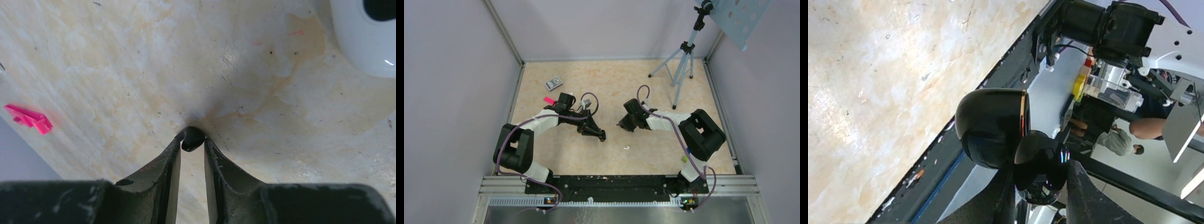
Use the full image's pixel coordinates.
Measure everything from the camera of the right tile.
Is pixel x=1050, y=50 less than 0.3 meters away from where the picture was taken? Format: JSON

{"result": false}

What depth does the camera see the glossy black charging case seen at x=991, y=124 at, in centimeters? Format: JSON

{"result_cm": 13.2}

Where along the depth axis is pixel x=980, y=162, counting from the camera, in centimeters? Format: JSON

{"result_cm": 14.3}

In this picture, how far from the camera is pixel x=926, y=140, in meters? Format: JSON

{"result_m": 0.315}

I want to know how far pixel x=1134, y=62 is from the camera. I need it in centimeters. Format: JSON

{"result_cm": 46.3}

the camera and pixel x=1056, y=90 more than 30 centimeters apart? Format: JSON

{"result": true}

